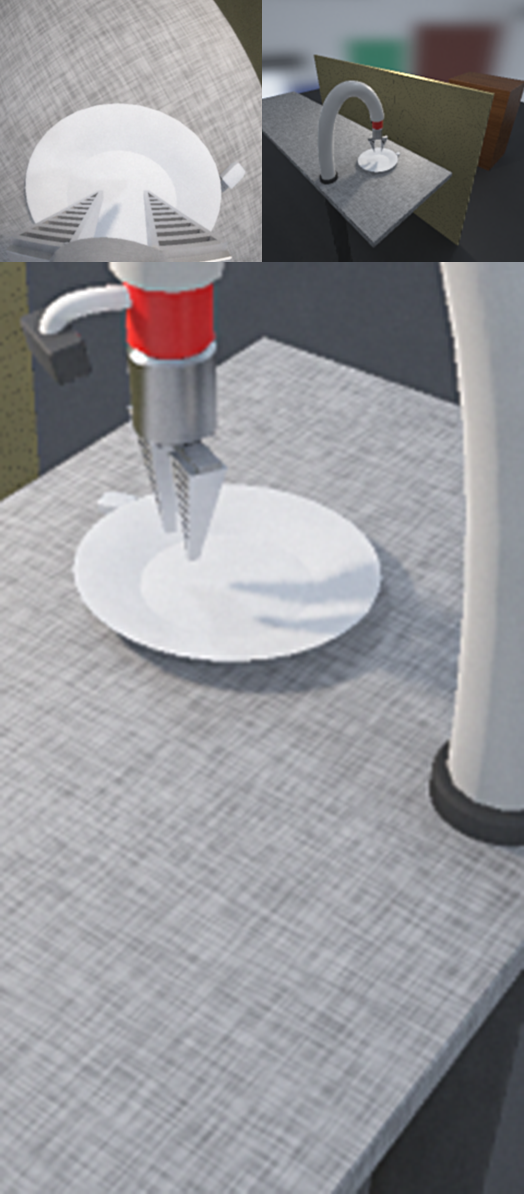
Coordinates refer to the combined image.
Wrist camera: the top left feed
Find out if the plate at (123, 169) is farther than 40 centimetres from the camera
No.
Looking at this photo, what's the depth of the spot at (256, 234)? In centimetres, please. Leave out the unit.
20.2
Could you estimate how far the spot at (206, 18) is from the camera? In centimetres, please. Leave out the unit.
16.8
Is the plug at (231, 175) less than 9.7 centimetres away from where the picture was taken?
No.
